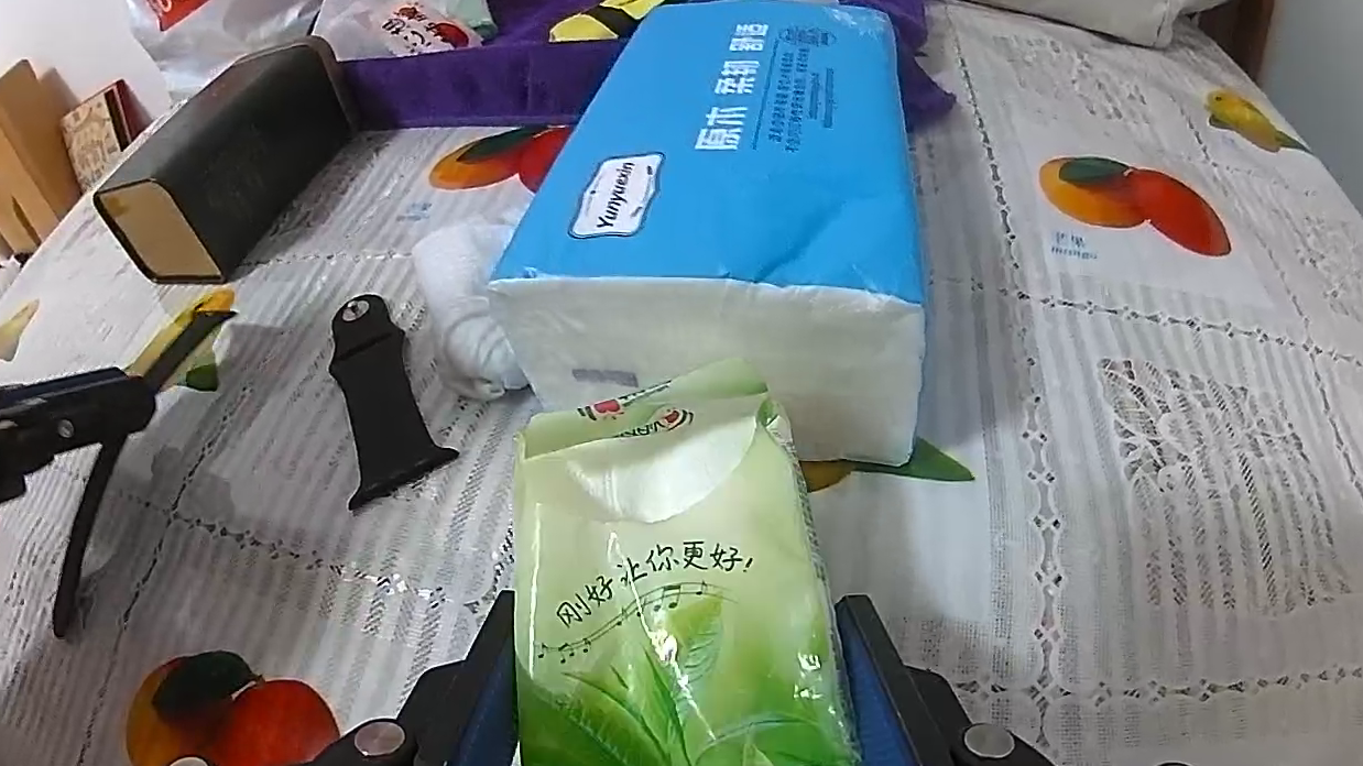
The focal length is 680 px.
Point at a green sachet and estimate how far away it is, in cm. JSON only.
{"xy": [679, 688], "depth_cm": 9.5}
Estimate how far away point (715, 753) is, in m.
0.092
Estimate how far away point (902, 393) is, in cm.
13.4
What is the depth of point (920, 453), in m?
0.157
